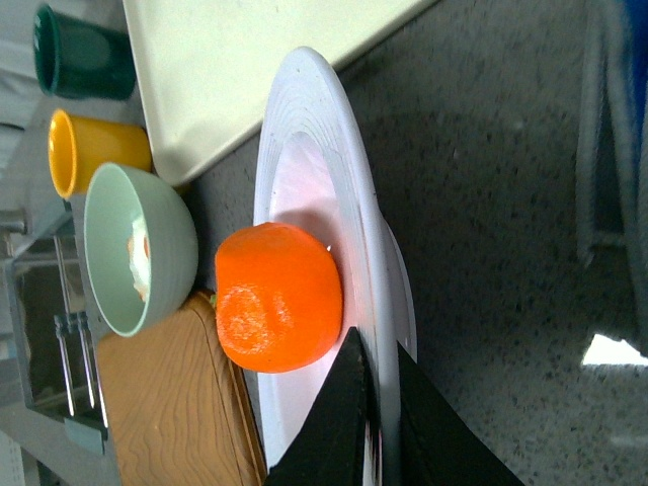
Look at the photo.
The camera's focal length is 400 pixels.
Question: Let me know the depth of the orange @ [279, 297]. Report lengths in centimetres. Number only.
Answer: 14.3

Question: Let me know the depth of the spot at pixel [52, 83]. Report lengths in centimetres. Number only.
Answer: 37.1

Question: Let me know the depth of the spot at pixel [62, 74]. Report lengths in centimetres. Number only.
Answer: 35.1

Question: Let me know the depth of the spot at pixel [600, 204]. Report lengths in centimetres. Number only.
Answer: 13.4

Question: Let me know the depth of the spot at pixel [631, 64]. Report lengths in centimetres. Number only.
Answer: 11.9

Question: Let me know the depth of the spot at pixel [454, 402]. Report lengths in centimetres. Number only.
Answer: 18.4

